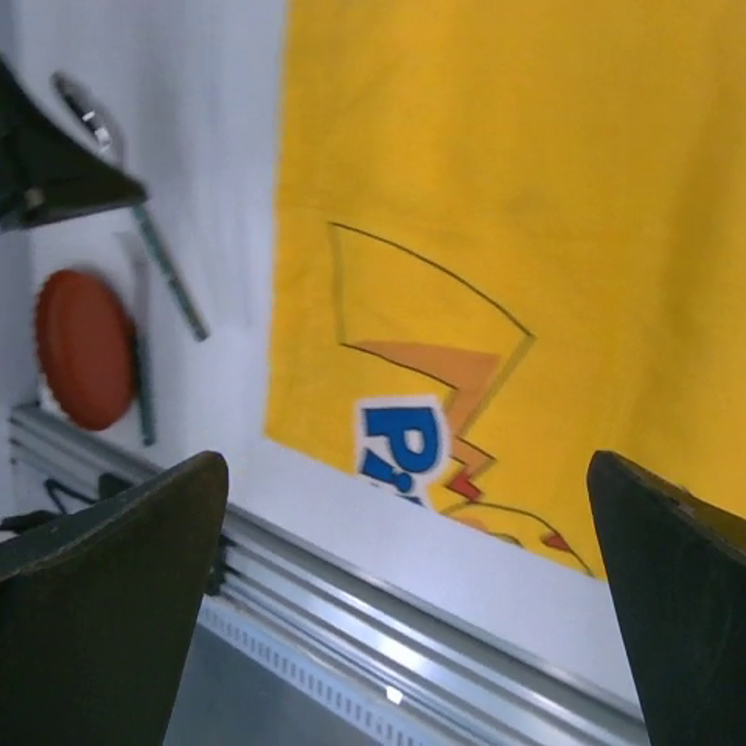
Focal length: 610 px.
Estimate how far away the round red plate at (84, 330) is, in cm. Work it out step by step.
Physical span ≈ 16.6 cm
Edges: (82, 272), (87, 428)
Apparent span = √((87 − 82)² + (428 − 272)²) = 156 px
Distance = focal length × physical span ÷ apparent span = 610 × 16.6 ÷ 156 = 64.9 cm
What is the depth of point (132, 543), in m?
0.100
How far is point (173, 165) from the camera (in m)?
0.528
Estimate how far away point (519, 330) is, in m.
0.386
